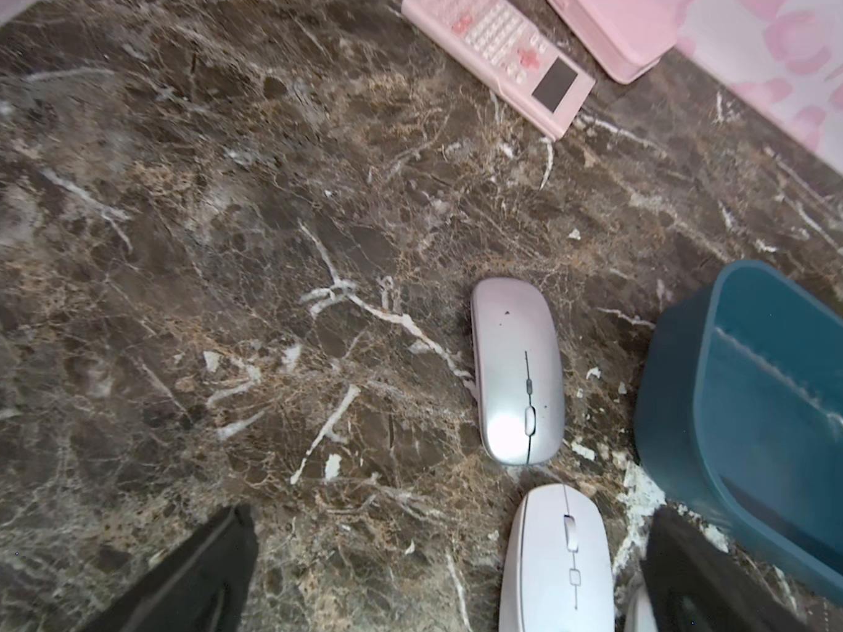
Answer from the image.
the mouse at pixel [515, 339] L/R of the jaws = right
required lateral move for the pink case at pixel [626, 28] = right
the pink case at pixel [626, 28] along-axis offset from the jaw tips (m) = 0.387
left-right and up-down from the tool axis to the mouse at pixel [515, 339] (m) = 0.043 to the right, 0.050 down
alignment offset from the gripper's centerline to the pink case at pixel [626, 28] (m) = 0.169 to the right, 0.120 up
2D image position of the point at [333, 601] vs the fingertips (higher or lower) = lower
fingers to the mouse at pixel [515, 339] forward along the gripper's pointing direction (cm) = 15.2
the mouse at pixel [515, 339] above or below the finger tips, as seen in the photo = above
